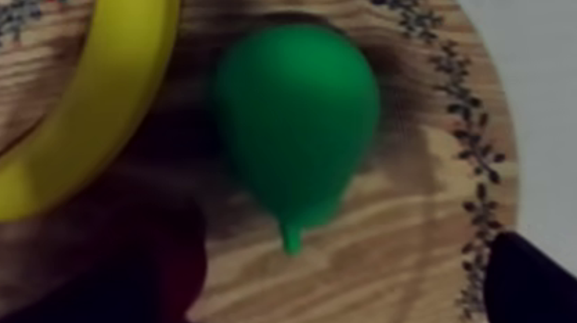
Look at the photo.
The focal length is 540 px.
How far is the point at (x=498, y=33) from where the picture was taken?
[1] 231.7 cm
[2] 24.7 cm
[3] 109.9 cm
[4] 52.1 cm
2
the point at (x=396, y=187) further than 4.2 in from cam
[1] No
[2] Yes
2
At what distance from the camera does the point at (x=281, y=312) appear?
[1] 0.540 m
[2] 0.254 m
2
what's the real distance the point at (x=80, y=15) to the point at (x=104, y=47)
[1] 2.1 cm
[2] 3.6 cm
2
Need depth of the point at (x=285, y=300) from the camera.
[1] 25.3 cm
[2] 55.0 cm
1
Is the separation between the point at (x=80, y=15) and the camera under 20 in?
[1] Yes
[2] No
1
